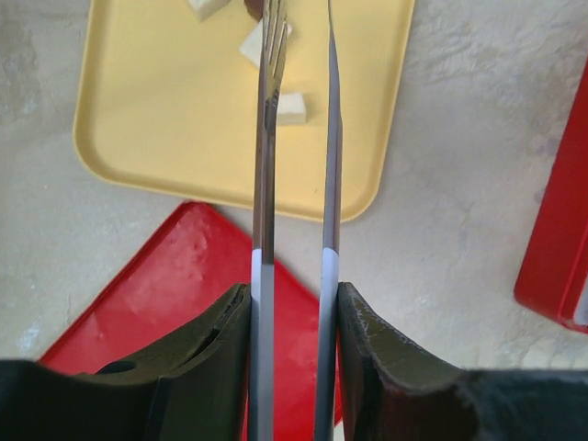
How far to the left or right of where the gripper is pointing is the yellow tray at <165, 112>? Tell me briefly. It comes to 10 cm to the left.
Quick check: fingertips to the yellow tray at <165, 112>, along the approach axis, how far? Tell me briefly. 17 cm in the pointing direction.
